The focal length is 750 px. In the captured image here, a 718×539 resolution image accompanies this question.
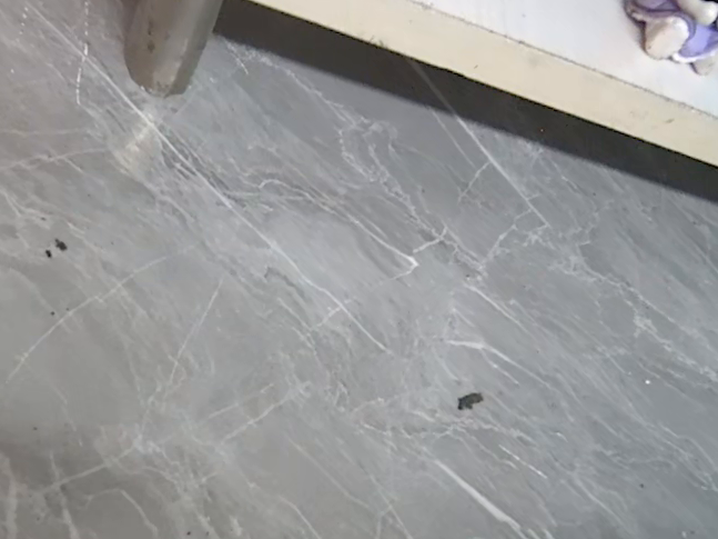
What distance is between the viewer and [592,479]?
0.26m

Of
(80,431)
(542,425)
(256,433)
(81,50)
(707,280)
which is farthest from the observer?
(707,280)

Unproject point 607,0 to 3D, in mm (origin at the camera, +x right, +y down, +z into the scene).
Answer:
(74, -77, 267)

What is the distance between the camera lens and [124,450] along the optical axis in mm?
183

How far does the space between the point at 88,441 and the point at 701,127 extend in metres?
0.21

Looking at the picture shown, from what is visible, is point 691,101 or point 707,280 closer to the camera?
point 691,101

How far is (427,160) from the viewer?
0.29 metres

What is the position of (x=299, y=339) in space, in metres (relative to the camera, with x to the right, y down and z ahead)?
(-0.020, 0.021, 0.227)

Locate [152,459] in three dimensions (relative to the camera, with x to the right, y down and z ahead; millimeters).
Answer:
(-55, 47, 186)

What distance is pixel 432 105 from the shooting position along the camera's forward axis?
0.31 meters

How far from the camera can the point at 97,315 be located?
19.7 centimetres

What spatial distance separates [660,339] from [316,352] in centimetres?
15.1

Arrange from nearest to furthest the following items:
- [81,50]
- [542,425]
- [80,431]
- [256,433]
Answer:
[80,431] < [256,433] < [81,50] < [542,425]

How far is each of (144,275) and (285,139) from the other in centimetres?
7.6

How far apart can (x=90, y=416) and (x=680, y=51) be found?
0.21m

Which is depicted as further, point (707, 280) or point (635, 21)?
point (707, 280)

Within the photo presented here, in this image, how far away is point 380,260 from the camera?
0.847ft

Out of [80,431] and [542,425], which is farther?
[542,425]

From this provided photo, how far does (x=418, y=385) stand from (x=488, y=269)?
0.06m

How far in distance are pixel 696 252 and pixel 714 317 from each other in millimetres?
28

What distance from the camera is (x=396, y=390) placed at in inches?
9.34

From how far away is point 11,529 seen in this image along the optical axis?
0.16 metres

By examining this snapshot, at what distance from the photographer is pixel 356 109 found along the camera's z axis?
287mm
